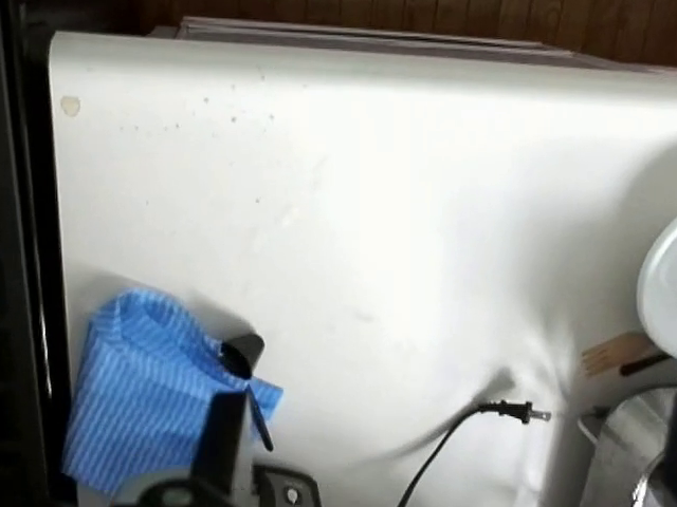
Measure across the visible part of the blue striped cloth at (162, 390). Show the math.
Real size ~ 14.9 cm
Endpoints: (81, 484), (209, 336)
Size in the image = sqrt((209 - 81)**2 + (484 - 336)**2) = 196 px
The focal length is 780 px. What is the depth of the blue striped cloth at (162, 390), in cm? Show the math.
Distance from the camera = focal length * real size / size in the image = 780 * 14.9 / 196 = 59.3 cm
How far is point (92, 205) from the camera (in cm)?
51.3
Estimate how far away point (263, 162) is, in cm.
51.6
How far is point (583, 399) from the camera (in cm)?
64.7
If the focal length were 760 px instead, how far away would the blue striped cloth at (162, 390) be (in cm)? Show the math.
Distance from the camera = focal length * real size / size in the image = 760 * 14.9 / 196 = 57.8 cm
